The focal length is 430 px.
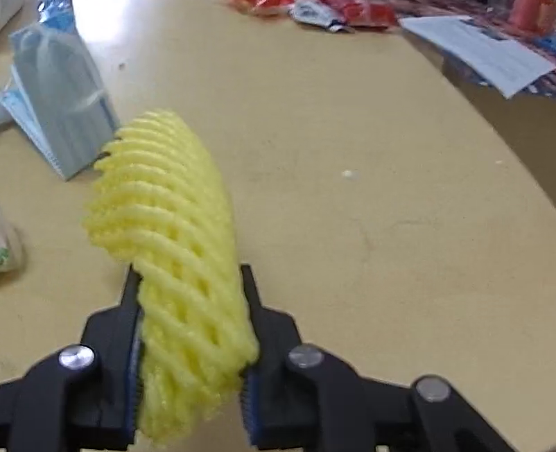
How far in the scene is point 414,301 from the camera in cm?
20.8

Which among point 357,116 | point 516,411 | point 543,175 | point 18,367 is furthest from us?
point 543,175

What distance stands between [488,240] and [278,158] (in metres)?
0.149

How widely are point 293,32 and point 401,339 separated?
369 mm

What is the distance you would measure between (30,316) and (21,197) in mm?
78

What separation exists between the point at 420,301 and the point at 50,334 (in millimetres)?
174

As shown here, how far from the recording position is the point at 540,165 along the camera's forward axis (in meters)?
0.566

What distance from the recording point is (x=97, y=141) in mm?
218

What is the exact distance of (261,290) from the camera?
19.5 centimetres

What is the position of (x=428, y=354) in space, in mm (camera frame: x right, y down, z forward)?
(73, 61, 187)

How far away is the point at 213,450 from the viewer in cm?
14.0

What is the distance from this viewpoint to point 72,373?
72mm

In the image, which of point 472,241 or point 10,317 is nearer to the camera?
point 10,317

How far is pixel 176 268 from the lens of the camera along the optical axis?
100 millimetres

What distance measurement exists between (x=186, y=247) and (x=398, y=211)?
18.0cm

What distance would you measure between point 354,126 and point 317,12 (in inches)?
9.51

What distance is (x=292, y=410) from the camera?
79mm

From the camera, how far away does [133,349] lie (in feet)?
0.285

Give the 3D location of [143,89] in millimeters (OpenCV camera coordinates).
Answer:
(-101, -103, 299)

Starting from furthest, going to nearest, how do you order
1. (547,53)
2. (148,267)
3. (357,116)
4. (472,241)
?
(547,53) → (357,116) → (472,241) → (148,267)

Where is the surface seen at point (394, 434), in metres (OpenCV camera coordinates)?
(0.025, 0.042, 0.076)

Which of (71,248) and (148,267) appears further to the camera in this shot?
(71,248)

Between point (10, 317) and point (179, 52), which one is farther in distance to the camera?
point (179, 52)
